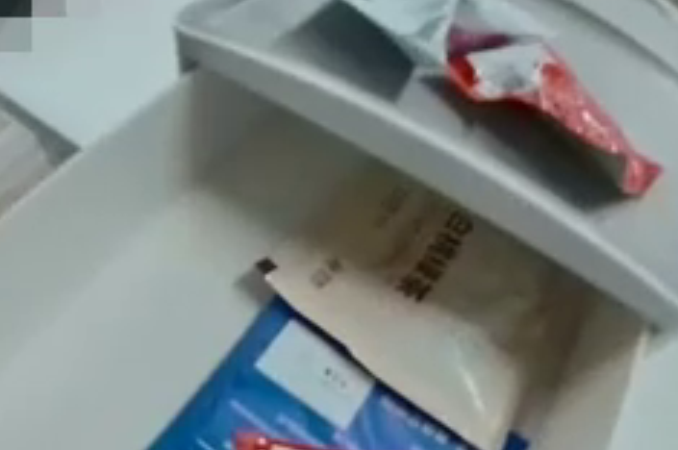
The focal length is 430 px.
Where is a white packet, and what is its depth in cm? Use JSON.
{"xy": [451, 312], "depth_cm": 15.1}
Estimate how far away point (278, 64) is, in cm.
11.9
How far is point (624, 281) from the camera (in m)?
0.094
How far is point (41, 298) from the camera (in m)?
0.135
